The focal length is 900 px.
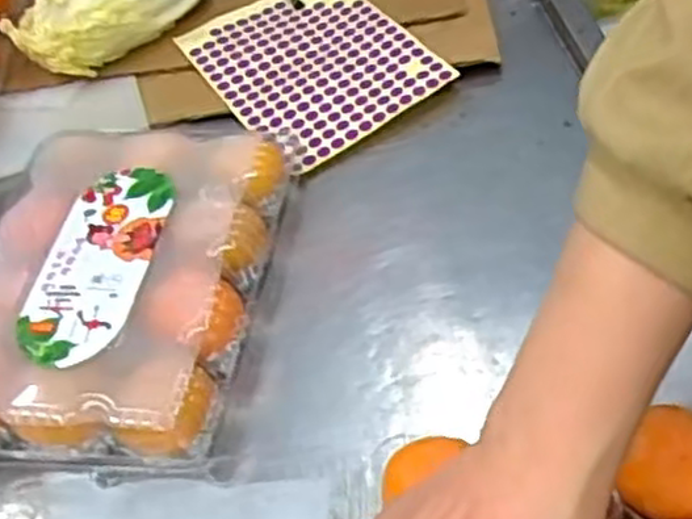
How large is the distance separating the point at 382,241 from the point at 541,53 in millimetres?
189

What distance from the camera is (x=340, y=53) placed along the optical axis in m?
0.643

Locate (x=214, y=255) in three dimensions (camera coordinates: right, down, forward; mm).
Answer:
(-70, -2, 499)

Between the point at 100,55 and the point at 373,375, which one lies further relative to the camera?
the point at 100,55

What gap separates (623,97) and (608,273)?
0.195 feet

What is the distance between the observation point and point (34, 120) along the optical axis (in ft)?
2.148

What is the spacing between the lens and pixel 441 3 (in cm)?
66.0

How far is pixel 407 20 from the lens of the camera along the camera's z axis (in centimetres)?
65.2

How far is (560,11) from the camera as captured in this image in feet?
2.032

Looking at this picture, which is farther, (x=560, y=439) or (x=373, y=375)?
(x=373, y=375)

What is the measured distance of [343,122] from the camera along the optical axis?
1.965 feet

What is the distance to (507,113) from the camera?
58.7 centimetres

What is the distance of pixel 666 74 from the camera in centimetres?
28.3

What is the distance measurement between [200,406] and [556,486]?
0.214m

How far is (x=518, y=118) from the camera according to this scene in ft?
1.907

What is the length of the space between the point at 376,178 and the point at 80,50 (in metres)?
0.235

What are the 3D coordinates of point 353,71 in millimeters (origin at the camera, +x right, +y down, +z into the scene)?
(6, -131, 629)

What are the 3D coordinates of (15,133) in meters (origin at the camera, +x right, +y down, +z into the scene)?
(-0.227, -0.088, 0.653)

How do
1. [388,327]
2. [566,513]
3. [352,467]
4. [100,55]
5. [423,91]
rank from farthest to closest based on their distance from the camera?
[100,55] > [423,91] > [388,327] > [352,467] > [566,513]

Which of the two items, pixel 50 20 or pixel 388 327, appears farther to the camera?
pixel 50 20

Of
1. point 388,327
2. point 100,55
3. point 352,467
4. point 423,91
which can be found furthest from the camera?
point 100,55

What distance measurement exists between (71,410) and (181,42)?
324 mm

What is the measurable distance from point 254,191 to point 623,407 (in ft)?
0.991
